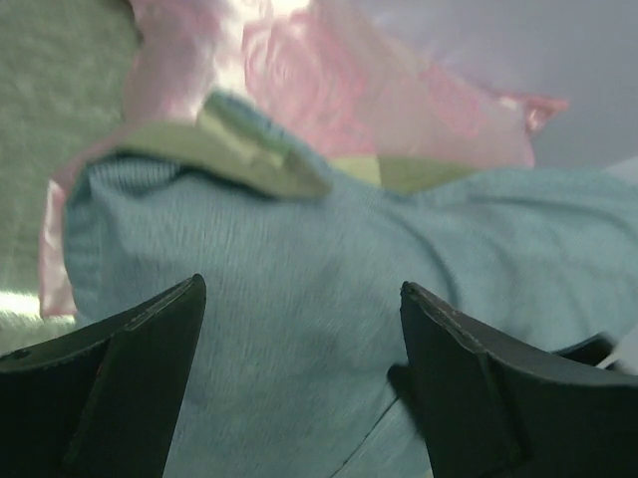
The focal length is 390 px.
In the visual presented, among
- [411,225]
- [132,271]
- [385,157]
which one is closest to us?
[132,271]

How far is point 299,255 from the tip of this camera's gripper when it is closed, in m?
0.07

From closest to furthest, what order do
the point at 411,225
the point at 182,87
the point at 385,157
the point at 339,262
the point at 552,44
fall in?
1. the point at 339,262
2. the point at 411,225
3. the point at 182,87
4. the point at 385,157
5. the point at 552,44

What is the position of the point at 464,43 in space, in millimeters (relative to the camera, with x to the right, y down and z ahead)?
(217, -294, 573)

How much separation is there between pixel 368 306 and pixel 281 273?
5.9cm

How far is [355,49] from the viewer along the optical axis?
44.9 centimetres

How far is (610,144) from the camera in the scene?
0.77m

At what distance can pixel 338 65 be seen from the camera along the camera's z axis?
43.2 centimetres

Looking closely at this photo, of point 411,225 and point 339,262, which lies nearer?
point 339,262

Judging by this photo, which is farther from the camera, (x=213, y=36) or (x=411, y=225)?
(x=213, y=36)

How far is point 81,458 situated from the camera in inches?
2.96

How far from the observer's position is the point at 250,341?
0.697 feet

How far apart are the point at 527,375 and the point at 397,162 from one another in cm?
42.3

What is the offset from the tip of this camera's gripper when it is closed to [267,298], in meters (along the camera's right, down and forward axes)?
(-0.021, 0.013, 0.065)

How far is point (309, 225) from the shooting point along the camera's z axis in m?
0.23

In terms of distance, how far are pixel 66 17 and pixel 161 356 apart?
1.736ft

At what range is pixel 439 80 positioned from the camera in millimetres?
525

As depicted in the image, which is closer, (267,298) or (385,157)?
(267,298)

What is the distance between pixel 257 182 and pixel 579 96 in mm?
684

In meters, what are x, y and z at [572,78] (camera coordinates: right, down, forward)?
(0.412, -0.264, 0.622)

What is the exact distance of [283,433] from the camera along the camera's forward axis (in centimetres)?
23.1

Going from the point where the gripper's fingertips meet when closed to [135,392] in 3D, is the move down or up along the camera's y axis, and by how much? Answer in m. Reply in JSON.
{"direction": "down", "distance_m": 0.019}

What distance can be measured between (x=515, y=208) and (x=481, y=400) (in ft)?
1.12

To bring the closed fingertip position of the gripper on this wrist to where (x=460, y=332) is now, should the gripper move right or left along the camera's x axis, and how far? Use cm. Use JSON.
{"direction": "right", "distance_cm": 4.0}

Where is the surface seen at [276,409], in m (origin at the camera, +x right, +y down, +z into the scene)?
(-0.024, 0.098, 0.225)

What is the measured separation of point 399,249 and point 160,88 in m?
0.28

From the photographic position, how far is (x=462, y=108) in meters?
0.53
